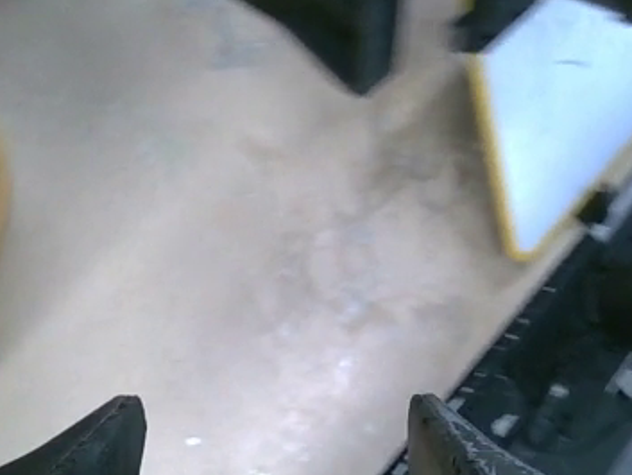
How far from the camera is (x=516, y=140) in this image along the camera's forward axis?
40.5cm

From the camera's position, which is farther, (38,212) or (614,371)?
(614,371)

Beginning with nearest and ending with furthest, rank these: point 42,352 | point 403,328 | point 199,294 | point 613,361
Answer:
point 42,352
point 199,294
point 403,328
point 613,361

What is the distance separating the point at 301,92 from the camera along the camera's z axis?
0.442 metres

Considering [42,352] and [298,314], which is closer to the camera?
[42,352]

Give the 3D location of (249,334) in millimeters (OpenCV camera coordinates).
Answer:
(-38, 56, 399)

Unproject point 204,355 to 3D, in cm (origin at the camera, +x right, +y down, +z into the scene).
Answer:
(-6.2, 6.6, 38.6)

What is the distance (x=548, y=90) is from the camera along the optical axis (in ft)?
1.362

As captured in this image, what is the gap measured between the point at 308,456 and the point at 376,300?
0.104 metres

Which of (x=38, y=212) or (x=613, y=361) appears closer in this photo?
(x=38, y=212)

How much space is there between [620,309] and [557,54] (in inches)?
6.67

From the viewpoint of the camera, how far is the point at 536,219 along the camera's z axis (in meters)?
0.446

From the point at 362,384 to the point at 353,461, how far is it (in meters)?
0.046

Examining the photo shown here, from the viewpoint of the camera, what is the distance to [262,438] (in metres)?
0.390

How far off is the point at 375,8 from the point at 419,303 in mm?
264

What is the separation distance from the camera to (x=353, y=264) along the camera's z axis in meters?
0.434

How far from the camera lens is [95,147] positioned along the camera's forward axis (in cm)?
38.5

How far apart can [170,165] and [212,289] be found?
0.243 ft

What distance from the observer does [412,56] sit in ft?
1.574

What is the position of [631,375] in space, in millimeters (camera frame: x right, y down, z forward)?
(223, 98, 486)

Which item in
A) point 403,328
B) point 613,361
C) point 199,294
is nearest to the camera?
point 199,294

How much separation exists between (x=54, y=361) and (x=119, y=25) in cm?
19.1

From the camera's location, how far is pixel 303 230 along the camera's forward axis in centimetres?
42.5
